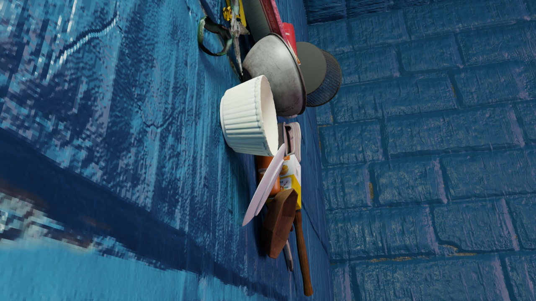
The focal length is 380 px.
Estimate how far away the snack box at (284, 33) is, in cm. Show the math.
Edges: (267, 18), (299, 64)
Physical size across the view ≈ 11.8 cm
Size in the image = √((299 - 267)² + (64 - 18)²) = 56 px
Distance = focal length · physical size / size in the image = 380 · 11.8 / 56 = 80.1 cm
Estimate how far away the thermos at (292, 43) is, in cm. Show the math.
Edges: (289, 23), (292, 118)
Physical size across the view ≈ 24.5 cm
Size in the image = √((292 - 289)² + (118 - 23)²) = 95 px
Distance = focal length · physical size / size in the image = 380 · 24.5 / 95 = 98.0 cm
